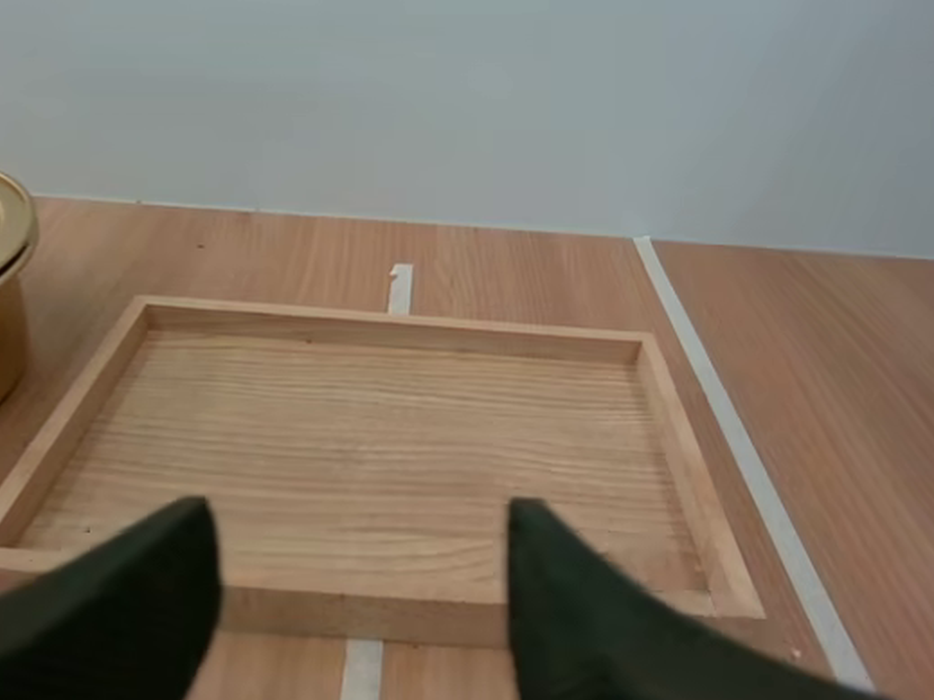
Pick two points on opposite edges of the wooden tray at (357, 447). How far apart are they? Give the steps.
Actual size ≈ 25.9 cm
Edges: (25, 449), (718, 502)
Size in pixels = √((718 - 25)² + (502 - 449)²) = 695 px
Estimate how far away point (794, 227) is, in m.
0.479
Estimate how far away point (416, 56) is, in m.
0.417
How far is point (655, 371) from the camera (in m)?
0.324
